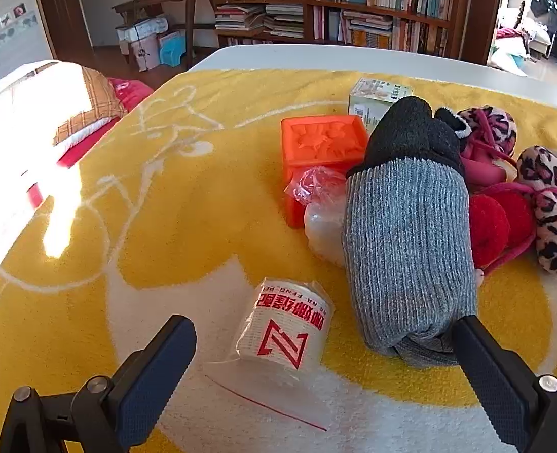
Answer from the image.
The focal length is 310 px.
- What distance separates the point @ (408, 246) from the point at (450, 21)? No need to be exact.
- 144 centimetres
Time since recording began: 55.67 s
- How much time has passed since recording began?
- 55.67 seconds have passed since recording began.
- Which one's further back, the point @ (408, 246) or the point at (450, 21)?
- The point at (450, 21)
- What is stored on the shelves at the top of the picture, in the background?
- The shelves at the top hold books.
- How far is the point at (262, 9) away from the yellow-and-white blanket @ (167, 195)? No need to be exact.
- 193 centimetres
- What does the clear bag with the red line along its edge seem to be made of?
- It seems to be made of thin, transparent plastic.
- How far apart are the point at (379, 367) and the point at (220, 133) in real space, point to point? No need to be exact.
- 25 centimetres
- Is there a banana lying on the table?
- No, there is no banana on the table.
